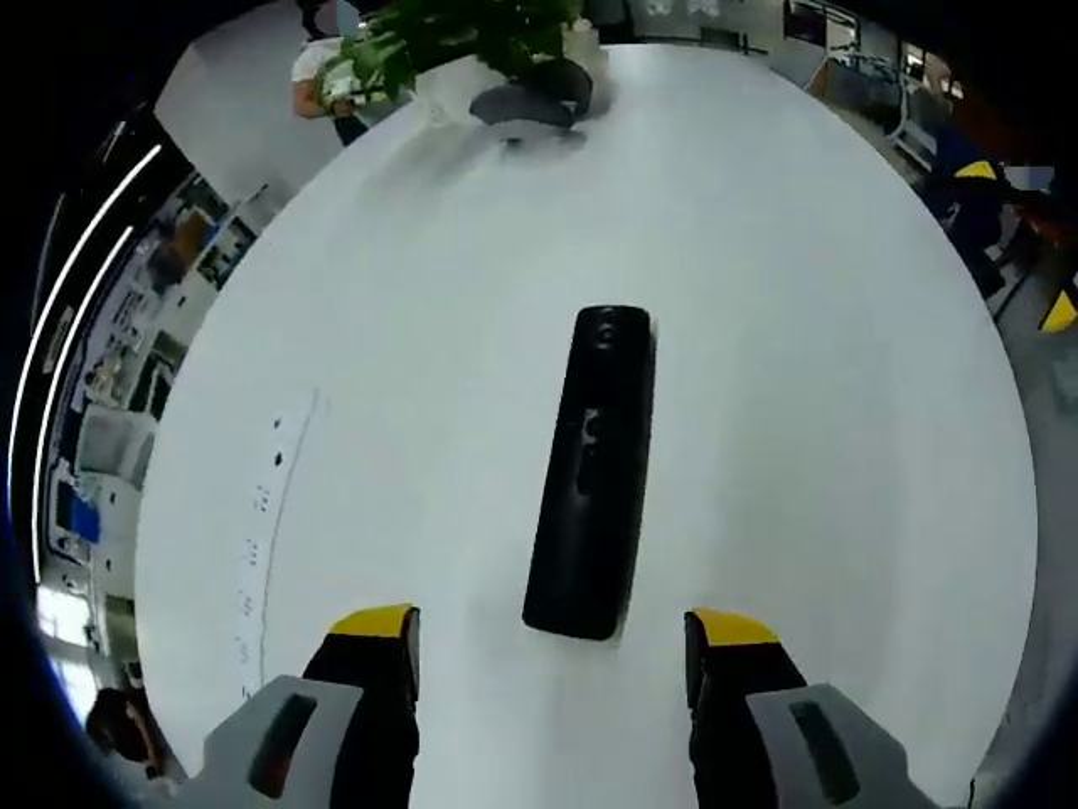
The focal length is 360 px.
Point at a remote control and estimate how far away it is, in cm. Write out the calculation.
Pixel: (592, 471)
Edges: (550, 463), (643, 478)
Size in the image = sqrt((643 - 550)**2 + (478 - 463)**2) = 94 px
True size ~ 4.3 cm
Depth = focal length * true size / size in the image = 360 * 4.3 / 94 = 16.5 cm
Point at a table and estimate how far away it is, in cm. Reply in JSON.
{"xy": [809, 337], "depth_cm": 16.6}
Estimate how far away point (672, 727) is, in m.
0.115
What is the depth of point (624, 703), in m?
0.125
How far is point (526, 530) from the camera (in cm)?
16.5
